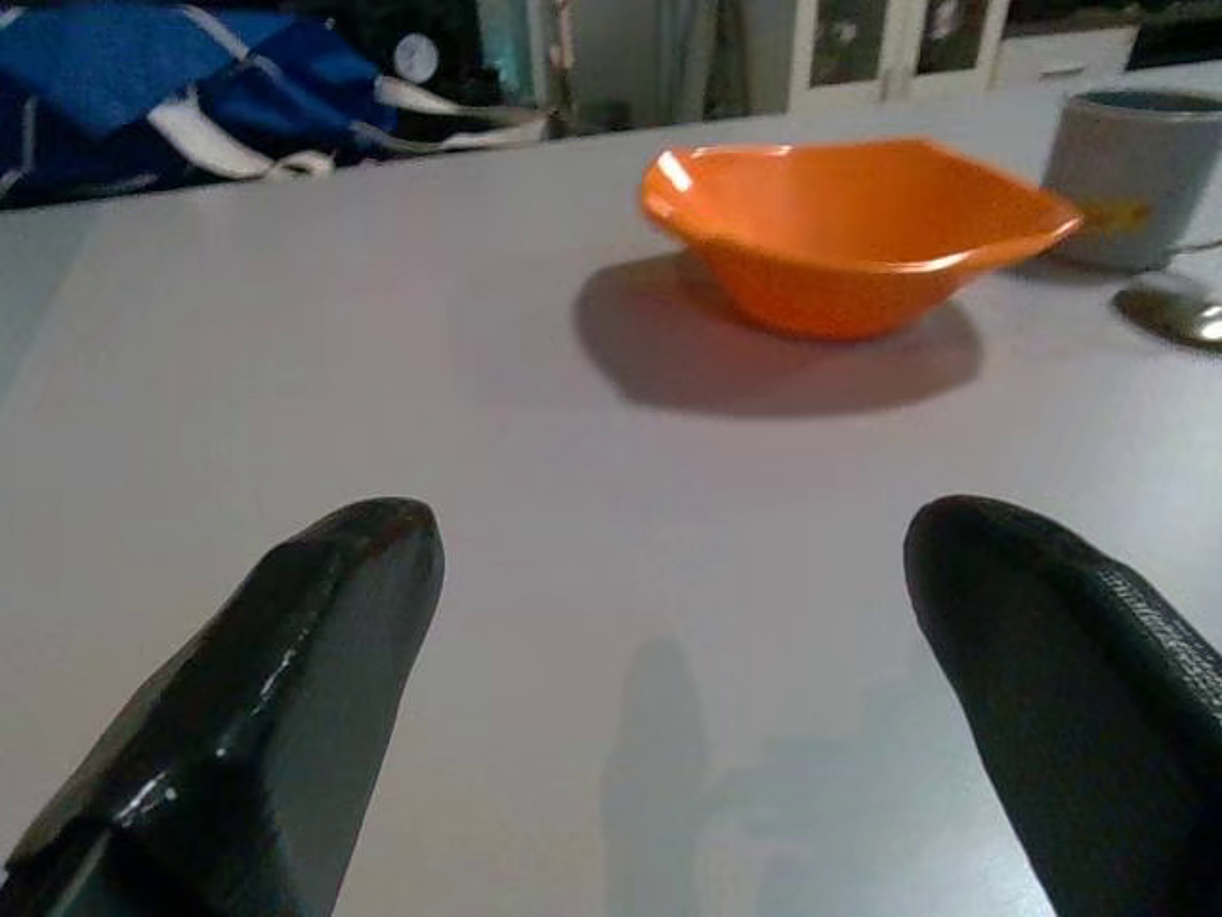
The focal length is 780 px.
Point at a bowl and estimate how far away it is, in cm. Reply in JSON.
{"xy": [842, 239], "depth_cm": 41.6}
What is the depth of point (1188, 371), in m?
0.324
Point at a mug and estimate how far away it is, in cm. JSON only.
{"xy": [1135, 151], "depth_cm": 38.0}
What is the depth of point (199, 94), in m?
0.649
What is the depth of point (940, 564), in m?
0.096
